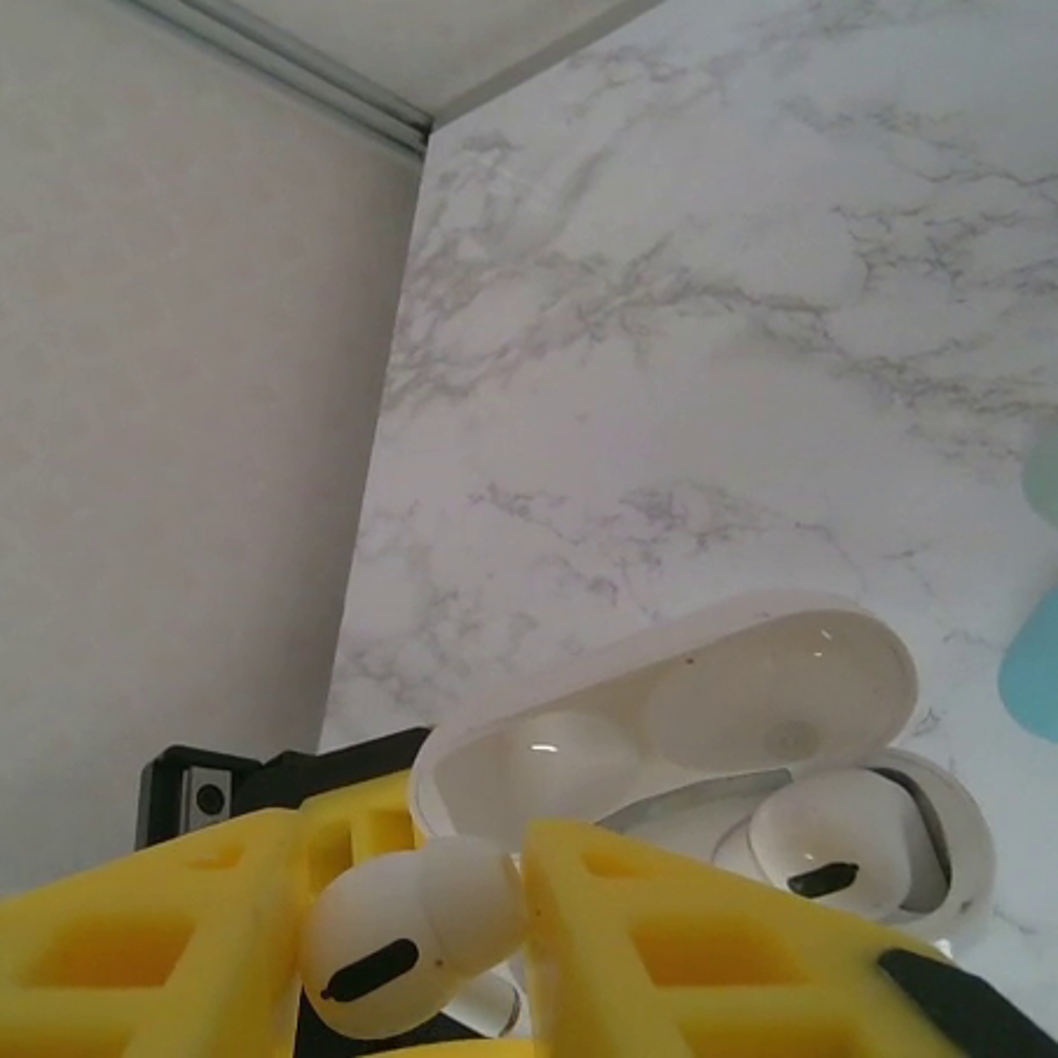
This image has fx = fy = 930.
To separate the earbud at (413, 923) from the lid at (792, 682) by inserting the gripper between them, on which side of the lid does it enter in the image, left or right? Left
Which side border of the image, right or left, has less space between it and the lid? Right
